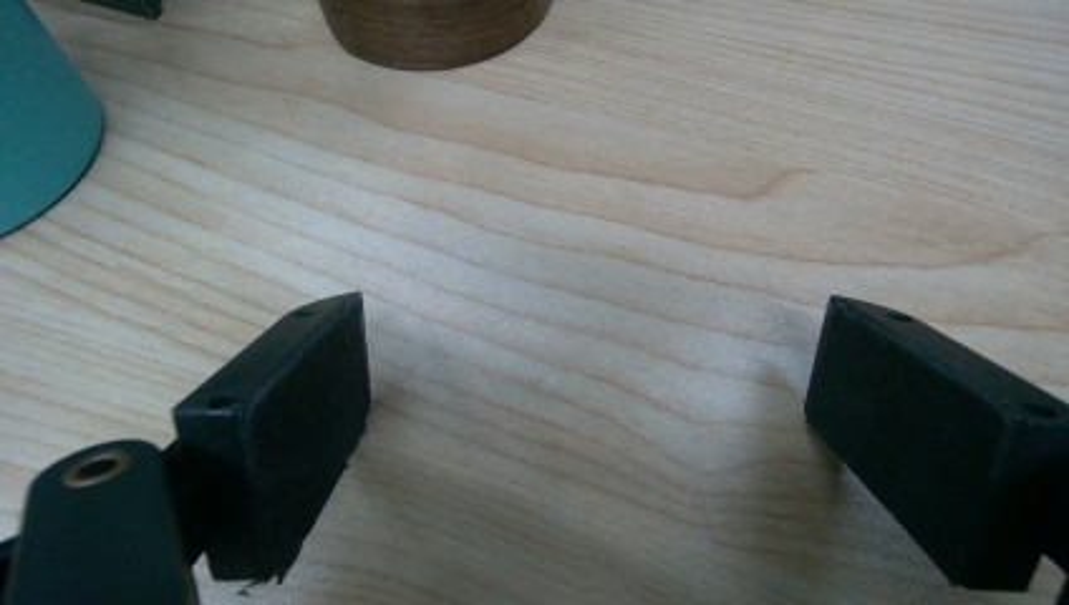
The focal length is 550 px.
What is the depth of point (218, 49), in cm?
14.7
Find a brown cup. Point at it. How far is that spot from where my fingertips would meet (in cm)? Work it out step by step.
Where the fingertips would meet: pixel (576, 344), depth ~ 11.2 cm
Brown cup: pixel (409, 34), depth ~ 13.2 cm
Ahead = object depth - fingertip depth = 13.2 - 11.2 = 2.0 cm
Right of the fingertips ~ -3.9 cm
Down from the fingertips ~ -7.4 cm
Distance = sqrt(ahead**2 + right**2 + down**2) = sqrt(2.0**2 + (-3.9)**2 + (-7.4)**2) = 8.6 cm
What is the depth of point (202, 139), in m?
0.132
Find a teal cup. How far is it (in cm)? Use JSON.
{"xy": [49, 107], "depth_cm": 11.8}
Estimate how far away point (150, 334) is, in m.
0.109
